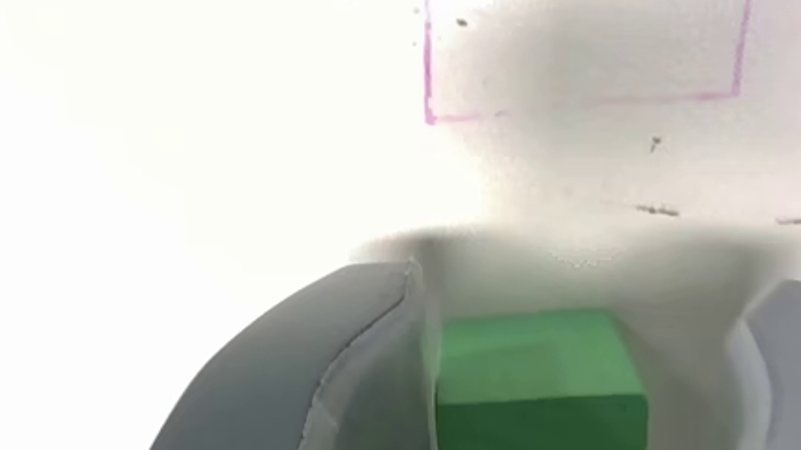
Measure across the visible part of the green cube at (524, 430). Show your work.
Actual span ~ 3.7 cm
Endpoints: (438, 430), (646, 430)
Span in pixels = 646 - 438 = 208 px
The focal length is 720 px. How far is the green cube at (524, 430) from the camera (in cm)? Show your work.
Distance from the camera = focal length * actual span / span in pixels = 720 * 3.7 / 208 = 12.8 cm
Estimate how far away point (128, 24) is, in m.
0.147
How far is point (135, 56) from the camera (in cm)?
15.0
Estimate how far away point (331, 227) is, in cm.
16.4
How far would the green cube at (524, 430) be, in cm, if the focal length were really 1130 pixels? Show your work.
Distance from the camera = focal length * actual span / span in pixels = 1130 * 3.7 / 208 = 20.1 cm
